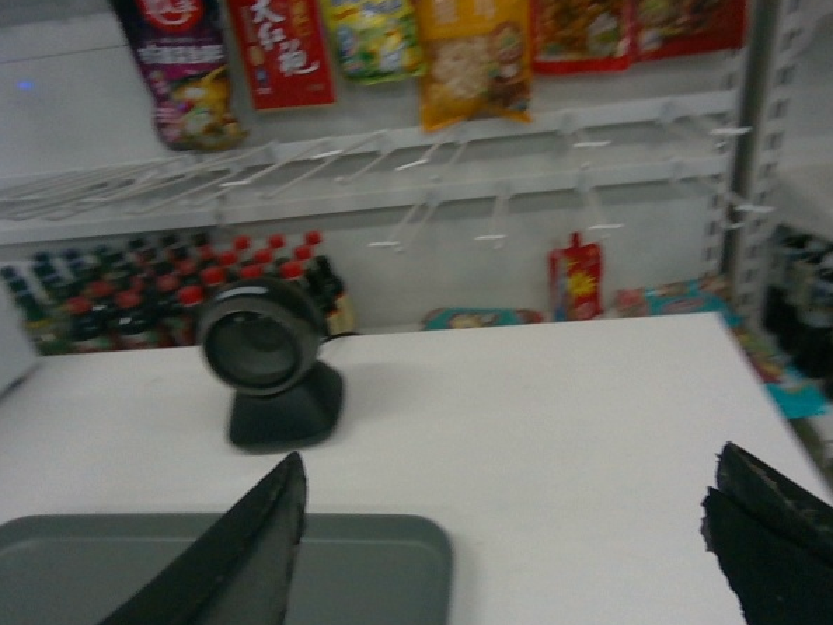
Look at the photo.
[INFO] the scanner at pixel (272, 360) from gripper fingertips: 14.9 in.
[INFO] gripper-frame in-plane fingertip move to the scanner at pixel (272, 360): Left by 6.2 in / down by 6.7 in.
